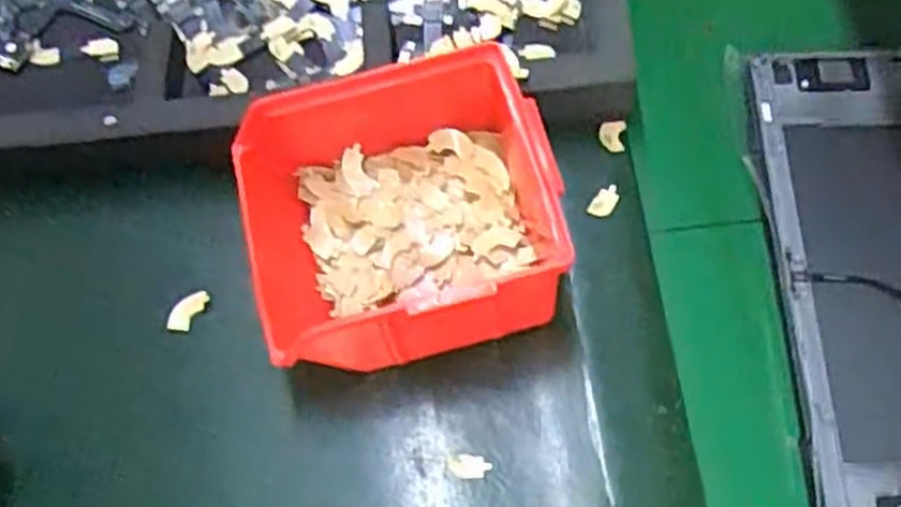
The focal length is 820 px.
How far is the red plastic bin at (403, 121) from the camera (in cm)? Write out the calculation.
Edges: (246, 253), (560, 174)
Actual span ≈ 14.9 cm
Apparent span = √((560 - 246)² + (253 - 174)²) = 324 px
Distance = focal length × actual span / apparent span = 820 × 14.9 / 324 = 37.7 cm
